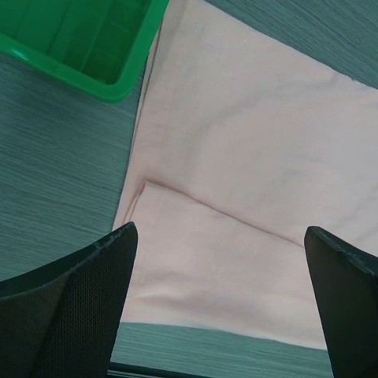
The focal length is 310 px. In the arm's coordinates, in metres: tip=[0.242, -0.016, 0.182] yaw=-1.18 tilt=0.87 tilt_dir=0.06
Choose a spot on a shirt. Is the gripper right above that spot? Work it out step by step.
Shirt: at (278, 157)
Where the gripper would land: (164, 199)
Offset right in the image ≈ 0.127 m
Offset up in the image ≈ 0.042 m
Image right, in the arm's axes = (cos(yaw), sin(yaw)) = (cos(-1.18), sin(-1.18)) = (0.381, -0.925)
Image up, in the arm's axes = (-sin(yaw), cos(yaw)) = (0.925, 0.381)
Move = offset right × image right + offset up × image up = 0.127 × (0.381, -0.925) + 0.042 × (0.925, 0.381) = (0.087, -0.101) m
New position = tip + move = (0.242, -0.016) + (0.087, -0.101) = (0.329, -0.117) m
Length of the move = √(0.087² + (-0.101)²) = 0.133 m
Lined up (within 0.02 m)? 0.133 ≥ 0.02, so no
